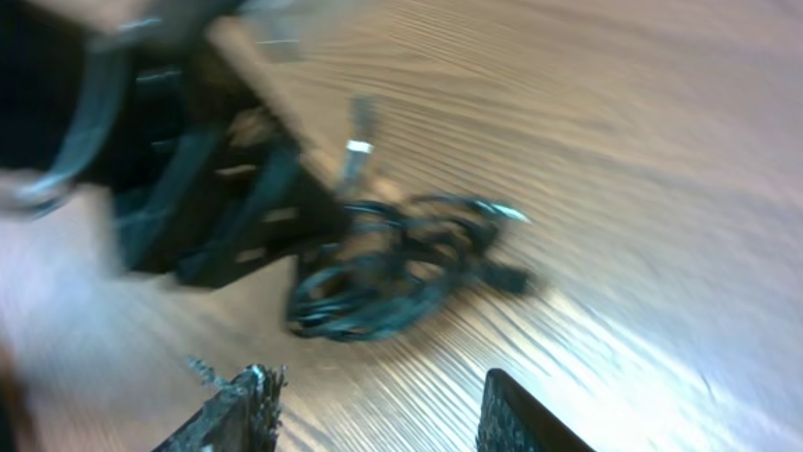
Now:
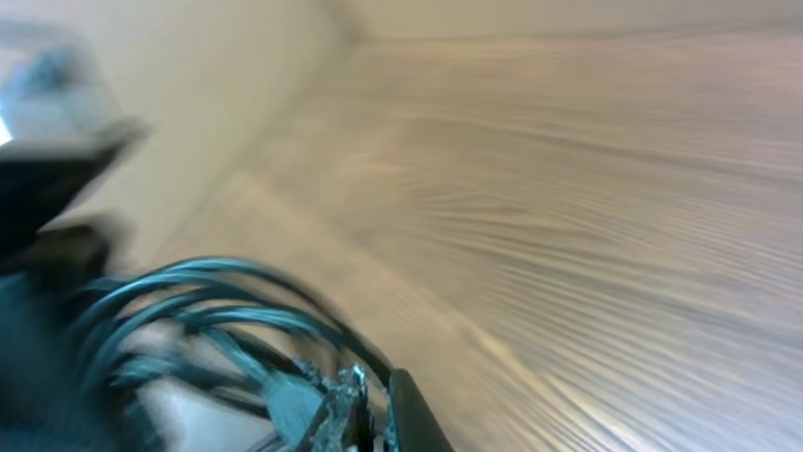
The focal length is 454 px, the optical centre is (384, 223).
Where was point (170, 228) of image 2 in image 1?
hidden
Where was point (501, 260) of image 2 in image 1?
[398, 105]
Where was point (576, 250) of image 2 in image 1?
[473, 96]
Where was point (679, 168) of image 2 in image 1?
[579, 22]
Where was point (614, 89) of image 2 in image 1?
out of view
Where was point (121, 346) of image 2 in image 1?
moved
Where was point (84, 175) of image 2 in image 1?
moved
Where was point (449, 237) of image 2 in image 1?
[347, 83]
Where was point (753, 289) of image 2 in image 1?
[623, 132]
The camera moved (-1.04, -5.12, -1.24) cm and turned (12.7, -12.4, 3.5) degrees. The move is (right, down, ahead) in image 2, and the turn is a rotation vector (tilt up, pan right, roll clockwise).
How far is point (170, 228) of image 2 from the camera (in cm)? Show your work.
Match in image 1: hidden, so can't triangulate
Depth ~ 90.4 cm
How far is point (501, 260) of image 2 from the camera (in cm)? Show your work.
Match in image 1: (398, 105)
Lens distortion: small
Without the rotation = (398, 105) rotated by (-12.7, 12.4, -3.5) degrees = (493, 203)
Shift in y = 203 - 260 = -57 px
Pixels from centre = 203 - 223 = -20 px
Depth = (focal length * move down - pixels from centre * move ahead) / shift = (454 * (-5.12) - (-20) * (-1.24)) / (-57) = (-2324.48 - 24.8) / (-57) = -2349.28 / (-57) = 41.2 cm
